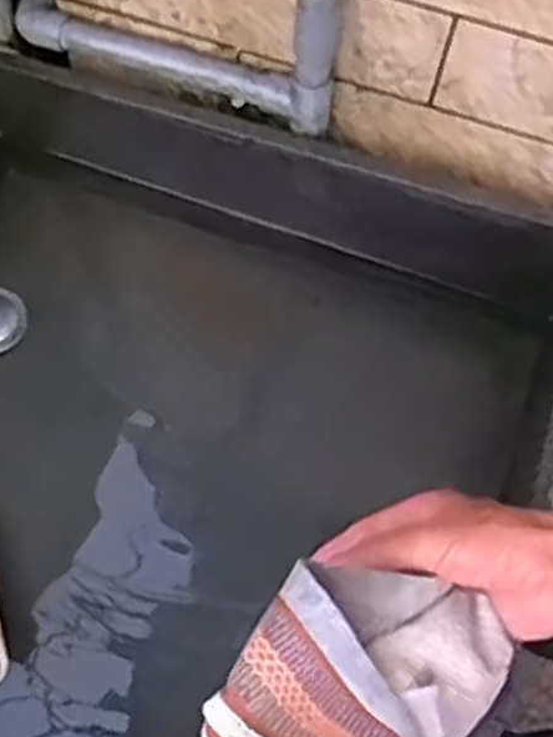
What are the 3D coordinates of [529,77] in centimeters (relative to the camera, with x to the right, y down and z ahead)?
(17.1, -19.6, 67.6)

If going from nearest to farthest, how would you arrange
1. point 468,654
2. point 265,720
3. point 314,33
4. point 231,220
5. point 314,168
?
point 265,720 → point 468,654 → point 314,33 → point 314,168 → point 231,220

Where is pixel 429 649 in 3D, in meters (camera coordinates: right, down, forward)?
(0.075, 0.139, 0.492)

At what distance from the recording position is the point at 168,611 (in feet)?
2.695

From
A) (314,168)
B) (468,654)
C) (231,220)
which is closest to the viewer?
(468,654)

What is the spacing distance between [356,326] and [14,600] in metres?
0.377

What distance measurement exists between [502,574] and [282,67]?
1.387ft

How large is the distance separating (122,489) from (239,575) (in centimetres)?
12.6

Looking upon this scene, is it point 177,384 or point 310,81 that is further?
point 177,384

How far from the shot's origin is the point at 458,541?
496 mm

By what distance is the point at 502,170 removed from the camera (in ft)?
2.525

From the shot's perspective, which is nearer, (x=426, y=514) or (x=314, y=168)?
(x=426, y=514)

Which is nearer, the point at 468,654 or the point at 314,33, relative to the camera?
the point at 468,654

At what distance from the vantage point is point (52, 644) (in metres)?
0.773

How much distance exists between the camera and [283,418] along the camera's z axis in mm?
894

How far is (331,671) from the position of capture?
0.445 m

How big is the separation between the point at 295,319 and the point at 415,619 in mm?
434

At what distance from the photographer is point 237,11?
70.8 centimetres

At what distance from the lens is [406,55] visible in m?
0.694

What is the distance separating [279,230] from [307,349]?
11.8 centimetres

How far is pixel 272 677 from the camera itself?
43.6 cm

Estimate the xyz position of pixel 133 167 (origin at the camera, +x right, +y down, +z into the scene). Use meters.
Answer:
(-0.121, -0.169, 0.828)

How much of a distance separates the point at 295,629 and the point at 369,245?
439mm
